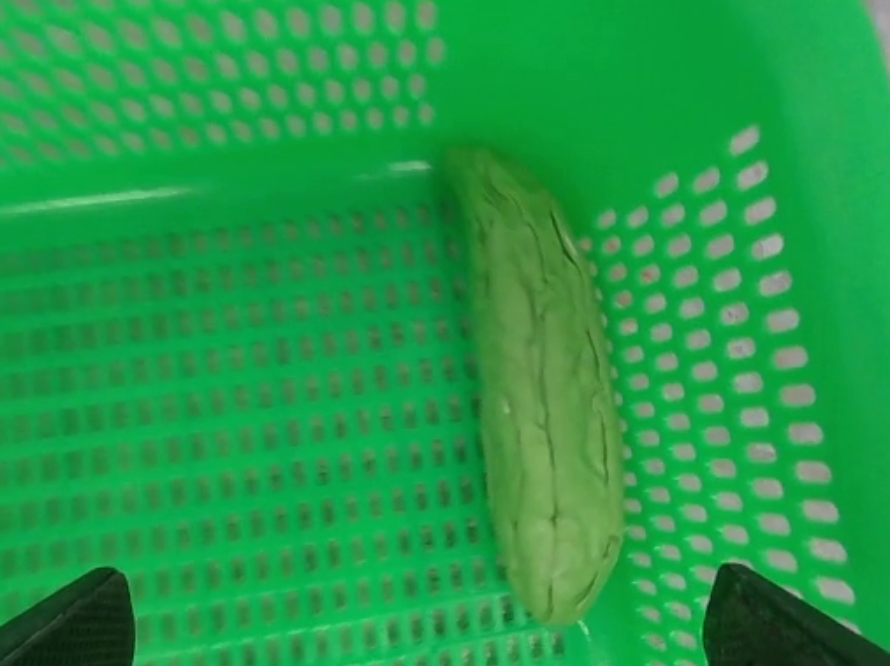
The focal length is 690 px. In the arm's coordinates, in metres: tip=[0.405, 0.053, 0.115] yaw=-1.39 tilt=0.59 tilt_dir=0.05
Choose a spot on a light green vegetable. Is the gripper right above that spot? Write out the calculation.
Light green vegetable: at (546, 405)
Going straight down, the gripper lands at: (385, 525)
Error right in the picture ≈ 0.039 m
Error up in the picture ≈ 0.032 m
Picture right, in the arm's axes = (cos(yaw), sin(yaw)) = (cos(-1.39), sin(-1.39)) = (0.180, -0.984)
Picture up, in the arm's axes = (-sin(yaw), cos(yaw)) = (0.984, 0.180)
Move = error right * picture right + error up * picture up = 0.039 * (0.180, -0.984) + 0.032 * (0.984, 0.180) = (0.039, -0.033) m
Target = tip + move = (0.405, 0.053) + (0.039, -0.033) = (0.444, 0.020) m
Length of the move = sqrt(0.039^2 + (-0.033)^2) = 0.051 m
Lined up (within 0.02 m)? 0.051 >= 0.02, so no
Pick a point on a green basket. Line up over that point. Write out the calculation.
Green basket: at (99, 162)
Going straight down, the gripper lands at: (385, 525)
Error right in the picture ≈ -0.078 m
Error up in the picture ≈ 0.097 m
Picture right, in the arm's axes = (cos(yaw), sin(yaw)) = (cos(-1.39), sin(-1.39)) = (0.180, -0.984)
Picture up, in the arm's axes = (-sin(yaw), cos(yaw)) = (0.984, 0.180)
Move = error right * picture right + error up * picture up = -0.078 * (0.180, -0.984) + 0.097 * (0.984, 0.180) = (0.081, 0.094) m
Target = tip + move = (0.405, 0.053) + (0.081, 0.094) = (0.486, 0.147) m
Length of the move = sqrt(0.081^2 + 0.094^2) = 0.124 m
Lined up already (within 0.02 m)? 0.124 >= 0.02, so no
